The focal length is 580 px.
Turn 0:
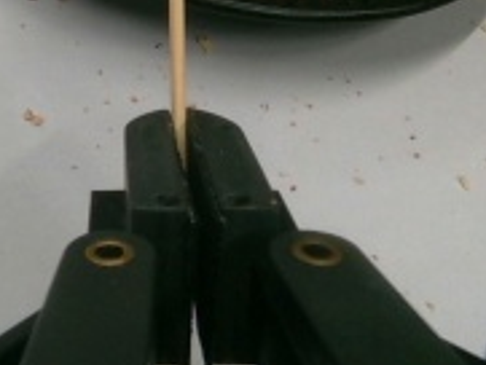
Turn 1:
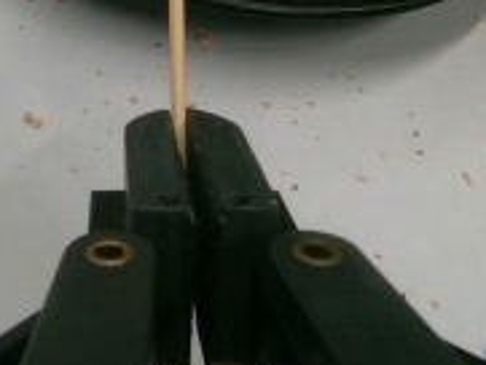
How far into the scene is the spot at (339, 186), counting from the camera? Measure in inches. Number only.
6.2
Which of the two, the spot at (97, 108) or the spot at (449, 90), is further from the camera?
spot at (449, 90)
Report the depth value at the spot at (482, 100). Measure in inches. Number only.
7.4
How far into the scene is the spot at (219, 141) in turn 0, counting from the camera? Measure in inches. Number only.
3.7
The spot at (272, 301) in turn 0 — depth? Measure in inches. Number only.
2.9
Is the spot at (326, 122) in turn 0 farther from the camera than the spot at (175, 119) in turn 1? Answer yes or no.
Yes
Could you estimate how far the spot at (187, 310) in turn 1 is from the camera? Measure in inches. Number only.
3.2
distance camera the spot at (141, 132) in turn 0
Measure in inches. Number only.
3.8
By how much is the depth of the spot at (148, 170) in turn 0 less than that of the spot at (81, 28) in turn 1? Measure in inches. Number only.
3.1
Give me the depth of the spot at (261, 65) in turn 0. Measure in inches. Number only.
6.9
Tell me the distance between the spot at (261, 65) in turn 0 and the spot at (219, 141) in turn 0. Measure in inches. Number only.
3.4
